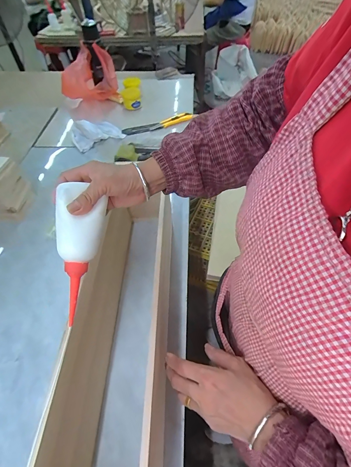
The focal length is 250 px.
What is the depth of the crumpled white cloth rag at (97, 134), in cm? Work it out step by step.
Endpoints: (73, 143), (117, 127)
True size ≈ 17.3 cm
Apparent size = √((117 - 73)² + (143 - 127)²) = 47 px
Depth = focal length × true size / apparent size = 250 × 17.3 / 47 = 92.0 cm
